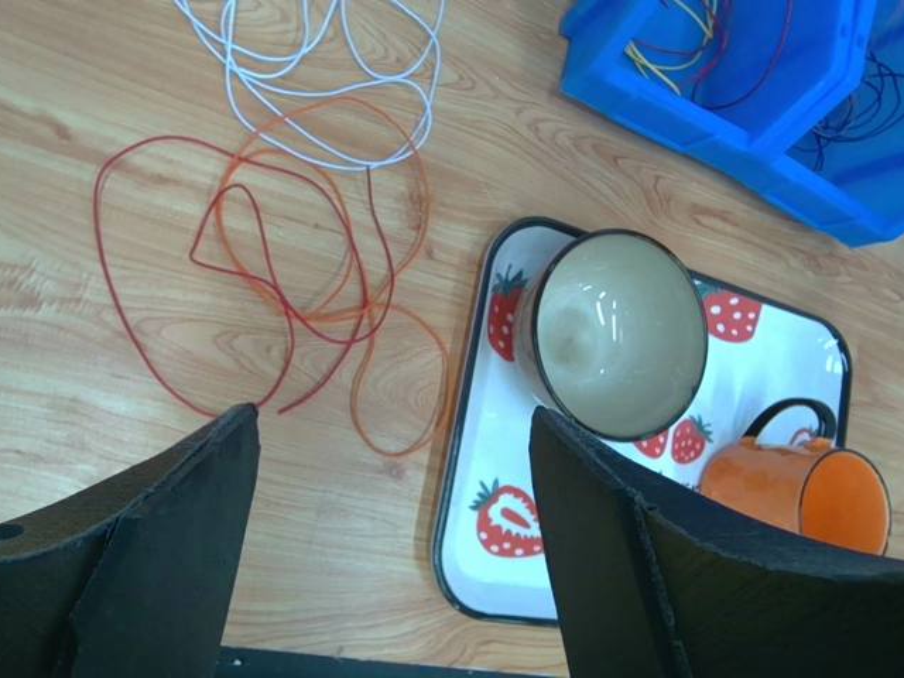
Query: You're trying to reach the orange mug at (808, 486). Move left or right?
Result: right
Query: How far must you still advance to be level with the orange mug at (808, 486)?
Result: ~116 mm
